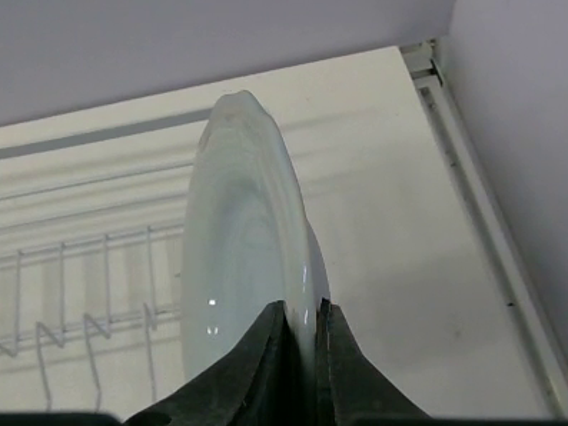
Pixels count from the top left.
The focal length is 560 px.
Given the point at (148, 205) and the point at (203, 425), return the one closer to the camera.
the point at (203, 425)
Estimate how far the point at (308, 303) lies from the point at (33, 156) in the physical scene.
about 0.390 meters
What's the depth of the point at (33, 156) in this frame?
about 0.455 meters
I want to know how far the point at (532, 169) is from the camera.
about 0.386 meters
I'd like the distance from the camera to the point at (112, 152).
about 0.453 meters
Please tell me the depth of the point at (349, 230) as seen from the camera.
about 0.408 meters
